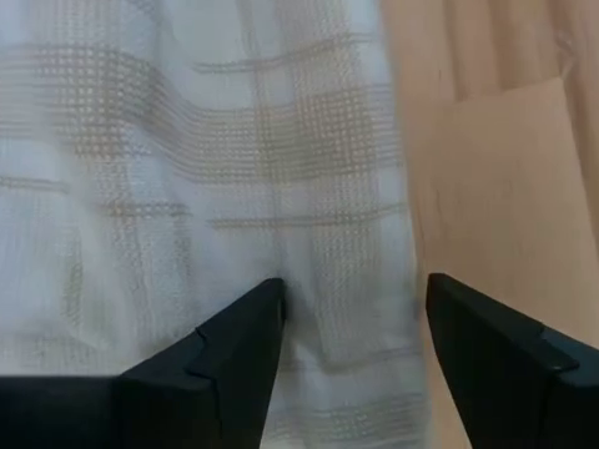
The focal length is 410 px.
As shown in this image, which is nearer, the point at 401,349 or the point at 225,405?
the point at 225,405

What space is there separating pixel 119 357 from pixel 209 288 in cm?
3.0

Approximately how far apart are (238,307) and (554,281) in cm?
9.0

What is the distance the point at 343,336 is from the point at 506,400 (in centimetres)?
4.7

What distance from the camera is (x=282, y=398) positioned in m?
0.111

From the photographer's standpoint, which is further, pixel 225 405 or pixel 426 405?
pixel 426 405

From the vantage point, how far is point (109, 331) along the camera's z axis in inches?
4.23

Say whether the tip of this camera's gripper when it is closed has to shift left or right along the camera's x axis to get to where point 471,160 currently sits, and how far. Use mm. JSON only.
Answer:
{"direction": "right", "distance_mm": 33}

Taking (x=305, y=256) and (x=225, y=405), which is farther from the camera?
(x=305, y=256)

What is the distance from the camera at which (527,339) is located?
0.069m

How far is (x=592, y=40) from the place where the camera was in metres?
0.108

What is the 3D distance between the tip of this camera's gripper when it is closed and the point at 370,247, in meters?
0.016

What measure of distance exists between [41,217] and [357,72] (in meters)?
0.090

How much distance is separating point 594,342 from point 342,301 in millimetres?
77

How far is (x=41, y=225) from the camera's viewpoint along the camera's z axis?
0.107 metres

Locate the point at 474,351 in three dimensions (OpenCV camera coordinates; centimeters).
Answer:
(3.4, 2.5, 7.7)

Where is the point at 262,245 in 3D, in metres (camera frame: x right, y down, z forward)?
(-0.010, 0.006, 0.110)

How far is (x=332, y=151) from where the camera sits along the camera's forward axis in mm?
105

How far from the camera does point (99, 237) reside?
10.5 centimetres

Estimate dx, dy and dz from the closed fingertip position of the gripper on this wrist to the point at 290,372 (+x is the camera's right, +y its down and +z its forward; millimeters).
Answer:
(-17, 20, 1)

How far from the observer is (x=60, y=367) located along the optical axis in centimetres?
10.9

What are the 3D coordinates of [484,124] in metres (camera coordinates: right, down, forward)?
(0.051, -0.027, 0.108)

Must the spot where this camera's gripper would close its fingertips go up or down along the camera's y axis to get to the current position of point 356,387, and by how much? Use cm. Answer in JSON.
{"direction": "down", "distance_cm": 2.4}

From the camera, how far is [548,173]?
110 mm
